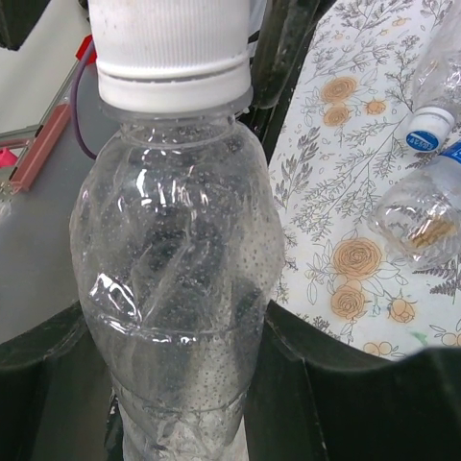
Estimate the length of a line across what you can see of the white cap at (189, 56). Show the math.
True size ≈ 2.7 cm
Opposite edges: (98, 56), (247, 56)
Apparent size = 247 - 98 = 149 px
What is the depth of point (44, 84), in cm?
218.6
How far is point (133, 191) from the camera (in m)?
0.075
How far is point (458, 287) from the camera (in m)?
0.276
